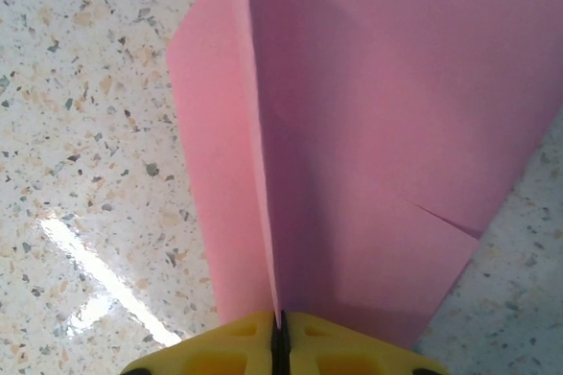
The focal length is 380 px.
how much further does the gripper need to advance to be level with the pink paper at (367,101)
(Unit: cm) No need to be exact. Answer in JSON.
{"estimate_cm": 3}

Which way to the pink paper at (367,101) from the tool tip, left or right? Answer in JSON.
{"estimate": "right"}

